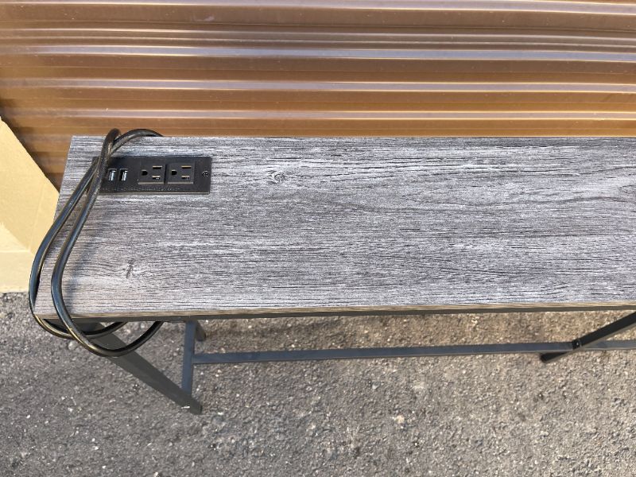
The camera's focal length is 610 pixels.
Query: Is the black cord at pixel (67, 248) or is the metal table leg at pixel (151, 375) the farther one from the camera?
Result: The metal table leg is further away.
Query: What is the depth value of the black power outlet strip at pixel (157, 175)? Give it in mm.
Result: About 900mm.
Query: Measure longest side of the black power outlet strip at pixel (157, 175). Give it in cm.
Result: Probably 15.7cm.
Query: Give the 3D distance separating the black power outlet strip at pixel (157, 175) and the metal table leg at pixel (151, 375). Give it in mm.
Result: Somewhere around 347mm.
